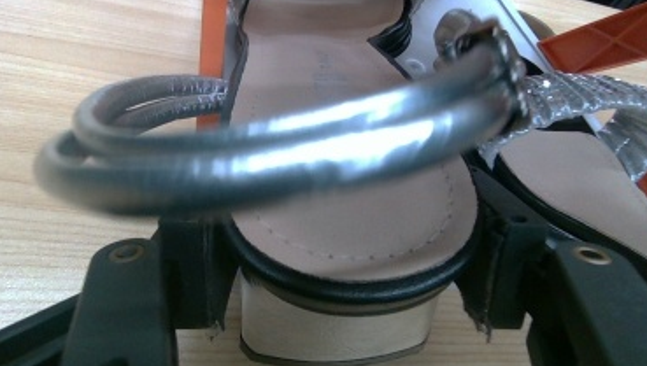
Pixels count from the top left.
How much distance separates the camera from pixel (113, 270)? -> 6.7 cm.
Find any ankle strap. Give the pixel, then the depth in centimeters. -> (291, 158), 7.9 cm
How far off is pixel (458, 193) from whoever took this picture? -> 8.9 cm.
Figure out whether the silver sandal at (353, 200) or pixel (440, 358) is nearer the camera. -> The silver sandal at (353, 200).
